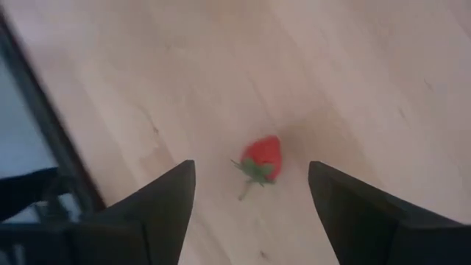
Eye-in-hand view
In 3D, how far are the fingertips from the red strawberry at column 262, row 162?
Answer:
0.068 meters
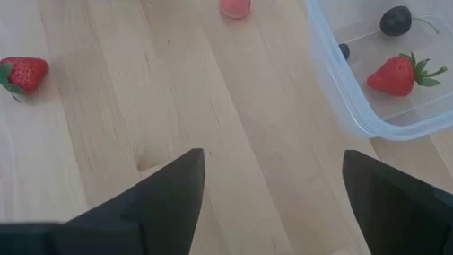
In 3D, how far are the fingertips from the strawberry at column 14, row 74?
Answer:
0.256 meters
